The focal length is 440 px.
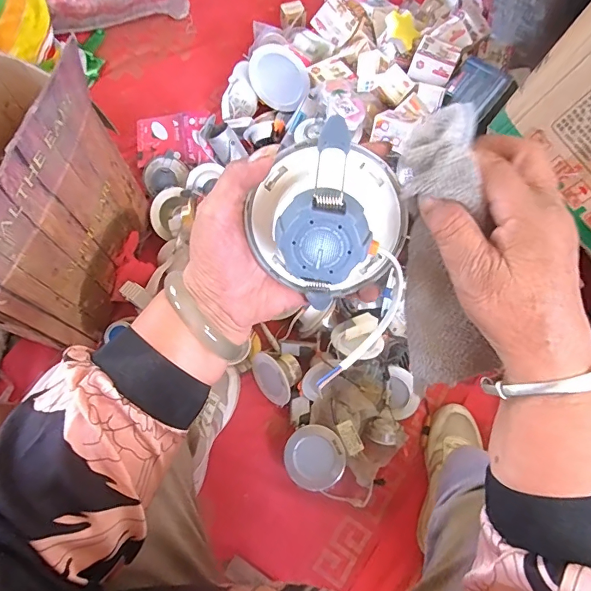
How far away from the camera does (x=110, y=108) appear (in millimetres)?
1022

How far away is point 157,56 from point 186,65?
0.258 ft

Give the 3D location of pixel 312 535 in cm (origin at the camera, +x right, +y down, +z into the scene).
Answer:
(2.8, 40.0, 72.8)

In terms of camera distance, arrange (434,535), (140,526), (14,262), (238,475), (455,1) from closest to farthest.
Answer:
(140,526) < (434,535) < (14,262) < (238,475) < (455,1)

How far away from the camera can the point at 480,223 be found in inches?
9.23

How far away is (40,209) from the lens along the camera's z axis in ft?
1.705

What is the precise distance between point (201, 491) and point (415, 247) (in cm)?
65.2

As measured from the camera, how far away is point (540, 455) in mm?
225

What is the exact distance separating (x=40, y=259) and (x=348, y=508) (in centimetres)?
60.7

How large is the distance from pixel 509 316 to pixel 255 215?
0.154 m

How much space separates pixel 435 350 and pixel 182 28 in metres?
1.170

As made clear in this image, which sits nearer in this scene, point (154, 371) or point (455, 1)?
point (154, 371)

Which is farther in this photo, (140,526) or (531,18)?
(531,18)

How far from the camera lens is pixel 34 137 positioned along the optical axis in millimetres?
466

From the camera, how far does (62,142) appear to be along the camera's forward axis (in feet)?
1.729

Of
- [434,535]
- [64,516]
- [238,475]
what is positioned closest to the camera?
[64,516]

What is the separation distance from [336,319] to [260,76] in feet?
1.751

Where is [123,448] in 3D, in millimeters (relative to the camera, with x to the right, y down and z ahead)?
(-106, 94, 267)

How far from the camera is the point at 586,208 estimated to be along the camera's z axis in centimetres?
72.4

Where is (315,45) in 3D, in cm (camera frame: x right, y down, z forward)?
(4.5, -55.0, 95.8)

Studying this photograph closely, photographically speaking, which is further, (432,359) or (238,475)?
(238,475)

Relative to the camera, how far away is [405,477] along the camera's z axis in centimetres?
75.0

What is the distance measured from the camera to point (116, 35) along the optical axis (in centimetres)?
110.0
